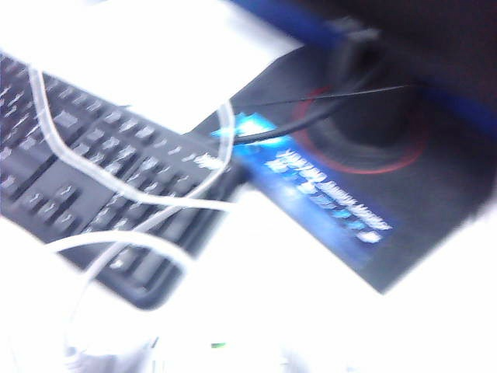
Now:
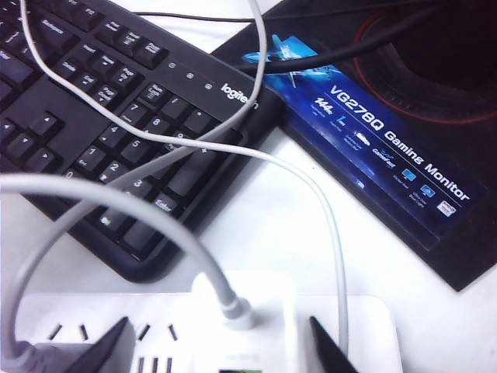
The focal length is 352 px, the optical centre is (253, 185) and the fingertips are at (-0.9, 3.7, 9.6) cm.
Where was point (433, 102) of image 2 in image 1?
[360, 158]
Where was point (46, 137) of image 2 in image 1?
[68, 203]
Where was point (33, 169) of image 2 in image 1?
[60, 228]
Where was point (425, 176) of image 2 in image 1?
[357, 213]
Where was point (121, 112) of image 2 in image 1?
[127, 179]
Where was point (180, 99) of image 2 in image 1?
[171, 168]
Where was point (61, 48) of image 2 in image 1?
[76, 132]
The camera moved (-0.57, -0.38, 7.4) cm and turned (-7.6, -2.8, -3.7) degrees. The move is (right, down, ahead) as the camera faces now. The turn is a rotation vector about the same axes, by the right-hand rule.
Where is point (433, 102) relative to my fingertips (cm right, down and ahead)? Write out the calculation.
Same point in image 1: (360, 158)
Lens distortion: small
Corrected for the turn = (360, 158) rotated by (7.6, 2.8, 3.7) degrees = (384, 117)
Disparity in x = 384 − 433 = -49 px
Pixels from centre = 384 − 253 = 131 px
Depth = (focal length × move right − pixels from centre × move ahead) / disparity = (352 × (-0.57) − 131 × 7.4) / (-49) = (-200.64 − 969.4) / (-49) = -1170.04 / (-49) = 23.9 cm
Right of the camera = (x − centre x) × depth / focal length = (433 − 253) × 23.9 / 352 = 12.2 cm
Down from the camera = (y − centre y) × depth / focal length = (102 − 185) × 23.9 / 352 = -5.6 cm
Offset = (right, down, depth) − fingertips = (12.2, -5.6, 23.9) − (-0.9, 3.7, 9.6) = (13.1, -9.3, 14.3) cm
Would closing now pinch that exact spot? no
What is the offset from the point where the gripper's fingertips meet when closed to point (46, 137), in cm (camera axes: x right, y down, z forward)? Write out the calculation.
Same point in image 1: (68, 203)
Lens distortion: small
Corrected for the turn = (68, 203) rotated by (7.6, 2.8, 3.7) degrees = (89, 145)
Disparity in x = 89 − 46 = 43 px
Pixels from centre = 89 − 253 = -164 px
Depth = (focal length × move right − pixels from centre × move ahead) / disparity = (352 × (-0.57) − (-164) × 7.4) / 43 = (-200.64 − (-1213.6)) / 43 = 1012.96 / 43 = 23.6 cm
Right of the camera ≈ -13.8 cm
Down from the camera ≈ -3.1 cm
Offset = (right, down, depth) − fingertips = (-13.8, -3.1, 23.6) − (-0.9, 3.7, 9.6) = (-12.9, -6.8, 14.0) cm
Would closing now pinch that exact spot? no
